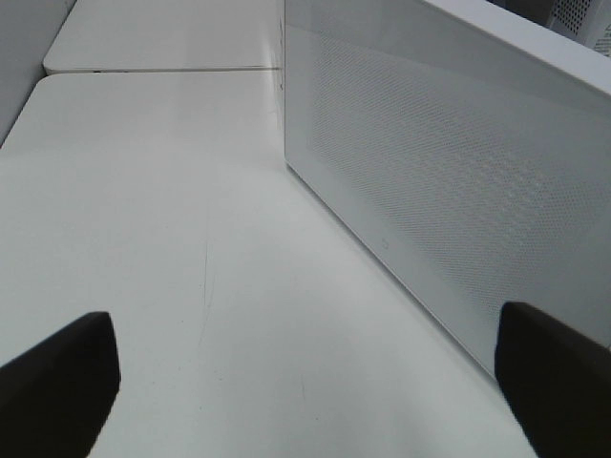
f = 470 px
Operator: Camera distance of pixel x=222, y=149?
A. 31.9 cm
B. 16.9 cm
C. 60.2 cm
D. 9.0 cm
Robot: C
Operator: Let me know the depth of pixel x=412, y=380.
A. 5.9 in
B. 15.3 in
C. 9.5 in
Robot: B
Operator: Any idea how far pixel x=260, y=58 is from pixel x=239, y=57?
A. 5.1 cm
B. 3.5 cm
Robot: B
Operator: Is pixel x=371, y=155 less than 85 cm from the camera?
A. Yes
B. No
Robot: A
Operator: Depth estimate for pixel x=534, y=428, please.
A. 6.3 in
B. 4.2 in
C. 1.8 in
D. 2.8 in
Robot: B
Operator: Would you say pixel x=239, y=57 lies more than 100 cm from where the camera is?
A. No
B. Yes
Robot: A
